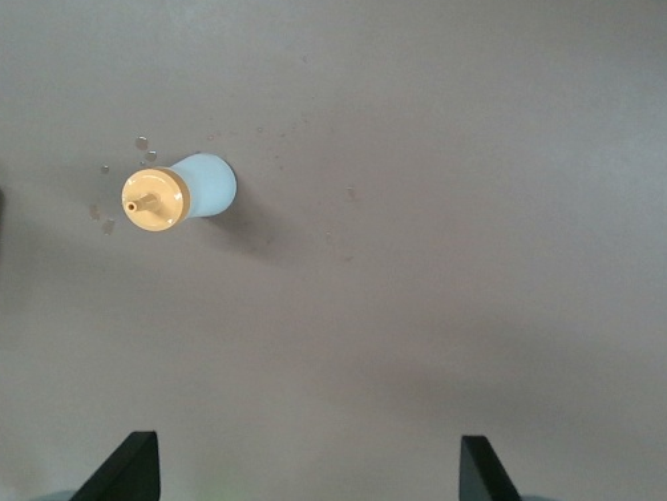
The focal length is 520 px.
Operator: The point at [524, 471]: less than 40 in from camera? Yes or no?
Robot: yes
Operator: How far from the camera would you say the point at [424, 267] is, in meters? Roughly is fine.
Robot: around 0.60 m
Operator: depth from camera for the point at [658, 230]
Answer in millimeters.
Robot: around 581 mm
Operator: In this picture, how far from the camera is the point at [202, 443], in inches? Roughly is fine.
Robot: around 26 in
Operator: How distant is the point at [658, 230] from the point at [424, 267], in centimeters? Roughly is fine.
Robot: around 27 cm
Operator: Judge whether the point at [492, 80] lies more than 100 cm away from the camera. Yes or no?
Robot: no
